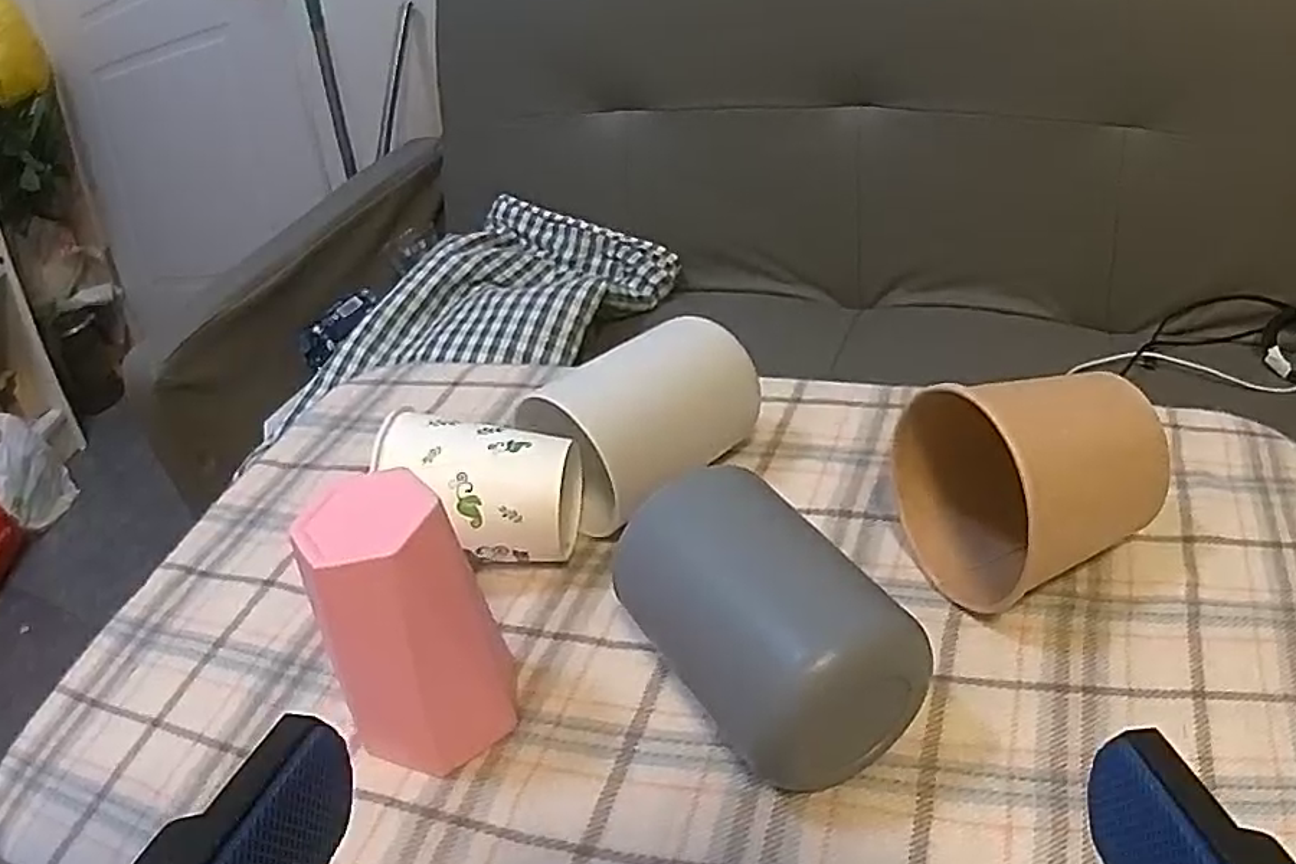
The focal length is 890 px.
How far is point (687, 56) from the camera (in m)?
0.959
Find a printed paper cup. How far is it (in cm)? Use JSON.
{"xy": [478, 496], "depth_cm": 34.9}
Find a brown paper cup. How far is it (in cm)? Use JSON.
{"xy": [1028, 484], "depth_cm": 28.9}
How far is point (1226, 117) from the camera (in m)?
0.786
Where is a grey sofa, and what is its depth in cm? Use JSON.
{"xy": [899, 137], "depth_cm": 92.3}
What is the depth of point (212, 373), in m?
0.847
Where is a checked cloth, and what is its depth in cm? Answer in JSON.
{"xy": [494, 308], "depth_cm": 92.4}
